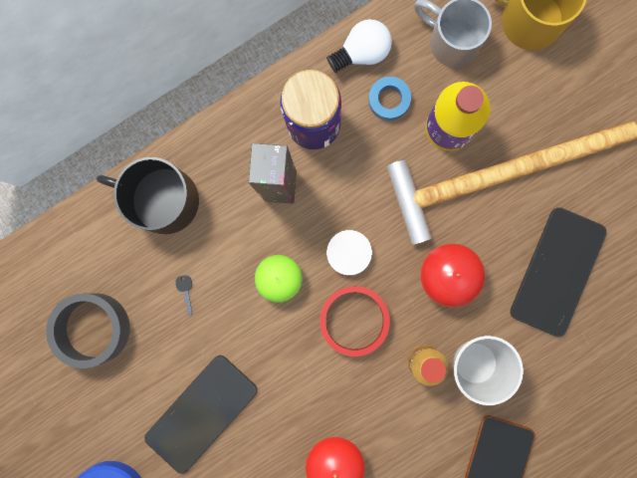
Input: I'm trying to figure out if the jar at x=312, y=109 or the mug at x=154, y=195 is closer to the camera. Which? Reply in plain English.
Output: Closer: the jar
Input: Find the distance between the key at x=184, y=289 and the camera. (Unit: centimeters) Roughly is fine. Reply in plain English.
Output: About 103 cm.
Input: Please tell me the depth of the point at x=198, y=397 as seen from the camera. (Unit: centimeters) Roughly is fine. Reply in plain English.
Output: It's roughly 102 cm from the lens.
Input: What's the camera's distance to the point at x=2, y=366 in centimeters? Roughly is fine. Reply in plain English.
Output: 104 cm, roughly.
Input: If you measured straight from the jar at x=312, y=109 to the key at x=184, y=289 with a ruler, what would you get in centimeters? Roughly is fine. Reply in plain English.
Output: 31 cm
